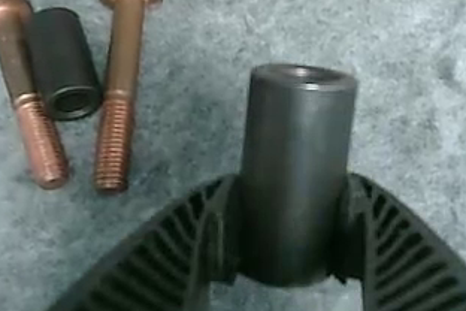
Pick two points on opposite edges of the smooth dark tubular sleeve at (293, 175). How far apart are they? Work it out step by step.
Actual size ≈ 1.9 cm
Edge pixels: (240, 170), (344, 181)
Size in pixels = √((344 − 240)² + (181 − 170)²) = 105 px
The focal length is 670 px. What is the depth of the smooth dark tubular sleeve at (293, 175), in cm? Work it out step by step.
Depth = focal length × actual size ÷ size in pixels = 670 × 1.9 ÷ 105 = 12.1 cm
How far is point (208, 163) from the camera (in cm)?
20.1
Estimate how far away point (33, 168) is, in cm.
20.2
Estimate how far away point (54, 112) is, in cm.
20.8
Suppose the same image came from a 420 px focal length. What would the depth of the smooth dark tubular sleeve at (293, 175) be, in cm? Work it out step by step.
Depth = focal length × actual size ÷ size in pixels = 420 × 1.9 ÷ 105 = 7.6 cm
